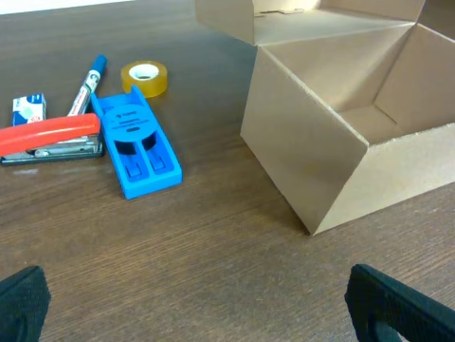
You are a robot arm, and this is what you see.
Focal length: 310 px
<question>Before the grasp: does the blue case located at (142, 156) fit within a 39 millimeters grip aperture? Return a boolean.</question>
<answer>False</answer>
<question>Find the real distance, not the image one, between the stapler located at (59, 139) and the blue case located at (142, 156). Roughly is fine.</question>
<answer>About 75 millimeters.</answer>
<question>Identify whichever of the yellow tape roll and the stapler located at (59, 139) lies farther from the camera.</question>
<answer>The yellow tape roll.</answer>
